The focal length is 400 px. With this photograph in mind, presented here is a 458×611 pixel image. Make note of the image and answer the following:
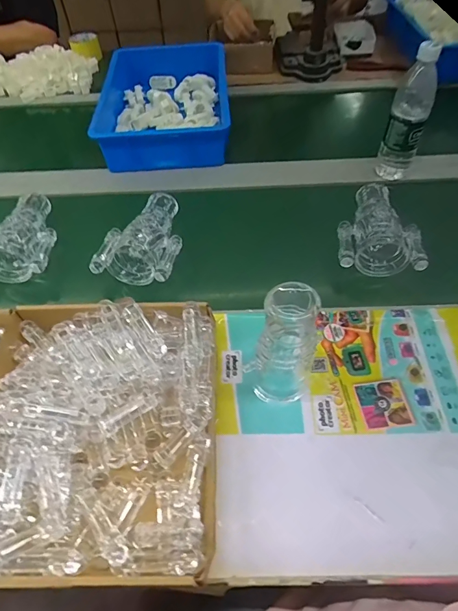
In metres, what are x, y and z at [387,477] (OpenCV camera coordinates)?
(0.184, 0.199, 0.459)

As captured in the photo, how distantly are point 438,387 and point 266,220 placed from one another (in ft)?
1.721

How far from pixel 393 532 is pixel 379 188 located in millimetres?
527

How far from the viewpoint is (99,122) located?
792mm

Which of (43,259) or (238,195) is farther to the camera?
(238,195)

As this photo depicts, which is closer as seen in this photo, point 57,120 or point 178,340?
point 178,340

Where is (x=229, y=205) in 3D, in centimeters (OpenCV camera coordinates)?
(0.2, -23.3, 92.8)

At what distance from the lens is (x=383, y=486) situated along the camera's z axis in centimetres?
45.4

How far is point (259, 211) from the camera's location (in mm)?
901

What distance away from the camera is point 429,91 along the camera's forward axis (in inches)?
25.49

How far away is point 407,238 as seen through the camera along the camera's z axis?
2.032 ft

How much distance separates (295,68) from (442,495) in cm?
100.5

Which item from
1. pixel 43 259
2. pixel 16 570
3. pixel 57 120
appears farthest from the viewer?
pixel 57 120

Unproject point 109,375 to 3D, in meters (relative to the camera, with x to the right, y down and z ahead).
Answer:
(-0.143, 0.084, 0.477)

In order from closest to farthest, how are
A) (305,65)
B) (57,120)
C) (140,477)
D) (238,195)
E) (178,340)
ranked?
(140,477), (178,340), (238,195), (305,65), (57,120)

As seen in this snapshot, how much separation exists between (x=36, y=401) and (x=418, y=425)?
460 mm

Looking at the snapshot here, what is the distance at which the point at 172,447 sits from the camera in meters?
0.462

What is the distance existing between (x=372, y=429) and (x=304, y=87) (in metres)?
0.930

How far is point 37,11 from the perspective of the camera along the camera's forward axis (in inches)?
50.18

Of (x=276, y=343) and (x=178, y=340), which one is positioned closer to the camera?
(x=276, y=343)

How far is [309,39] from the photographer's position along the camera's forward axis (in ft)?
3.430

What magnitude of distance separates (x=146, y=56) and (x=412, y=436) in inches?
40.57

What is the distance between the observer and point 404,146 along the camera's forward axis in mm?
708
